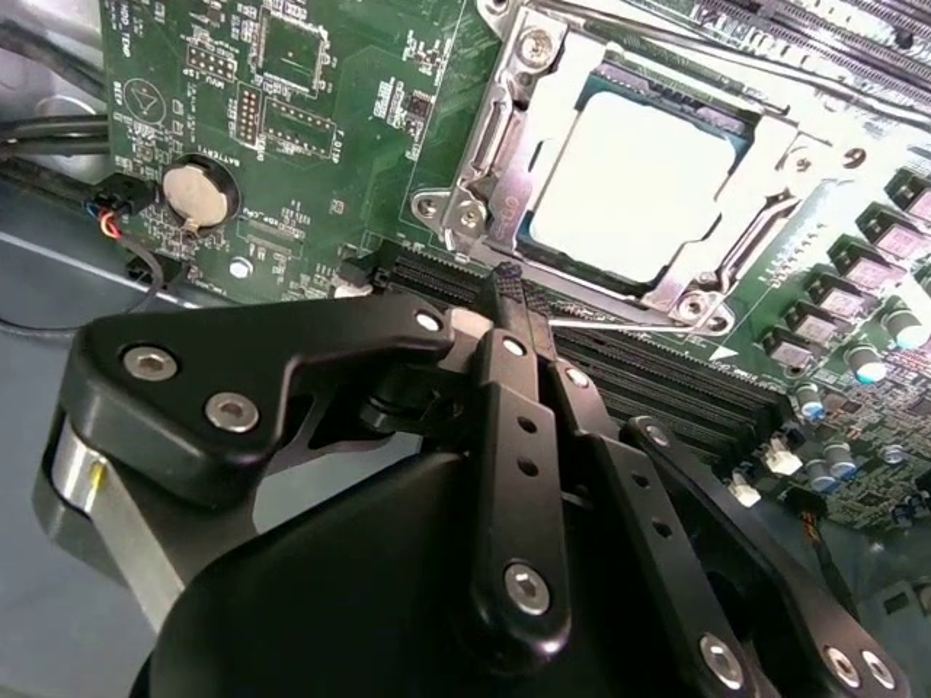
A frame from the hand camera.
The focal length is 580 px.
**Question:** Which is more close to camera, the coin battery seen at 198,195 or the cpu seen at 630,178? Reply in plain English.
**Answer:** Depth-wise, of the coin battery seen at 198,195 and the cpu seen at 630,178, the nearer is the cpu.

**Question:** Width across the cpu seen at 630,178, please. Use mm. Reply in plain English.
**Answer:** In reality, the cpu seen at 630,178 is 43 mm wide.

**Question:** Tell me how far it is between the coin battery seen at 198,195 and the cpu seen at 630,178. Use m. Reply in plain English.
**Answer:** Going straight from the coin battery seen at 198,195 to the cpu seen at 630,178 covers 0.123 m.

